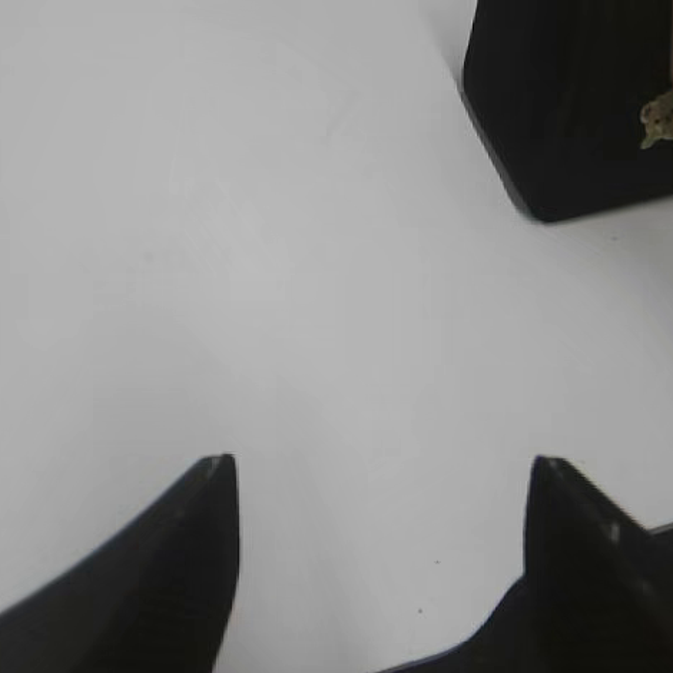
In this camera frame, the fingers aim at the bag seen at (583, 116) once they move up.
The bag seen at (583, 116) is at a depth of 36.2 centimeters.
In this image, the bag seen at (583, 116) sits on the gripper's right.
